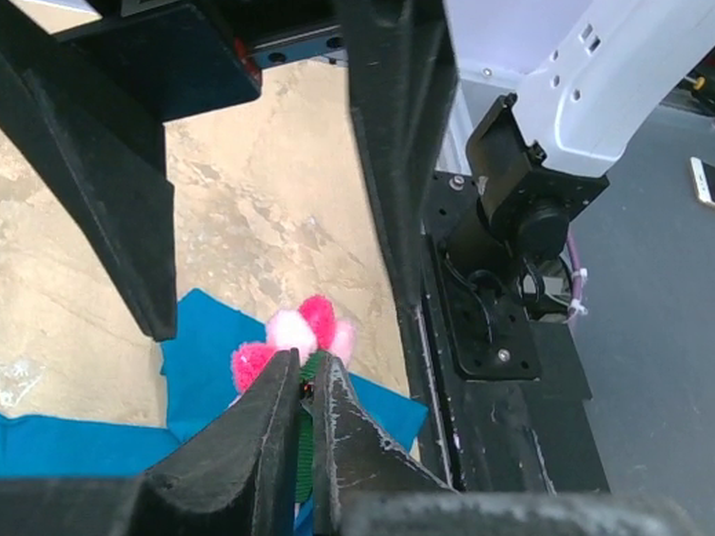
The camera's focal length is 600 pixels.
- Out of point (274, 155) and point (335, 90), which one is the farther away? Answer in a sentence.
- Point (335, 90) is the more distant one.
- How far off is point (276, 31) from whoever took this picture? Tell me briefly.
- 16.1 cm, roughly.
- In the actual world, point (363, 37) is how far from point (120, 368)? Tell me briefly.
- Looks like 29.3 cm.
- Where along the depth axis is point (120, 368), counting from the camera? Tell me briefly.
- Close to 35.6 cm.
- Need to know how much deeper point (521, 33) is than point (363, 37). Tell me briefly.
- 53.7 cm.
- Tell me the distance between point (521, 33) and point (274, 155). Tell me briefly.
- About 34.1 cm, straight-line.
- Distance, point (335, 90) to point (276, 31)? Tell me briefly.
- Best guess: 43.3 cm.
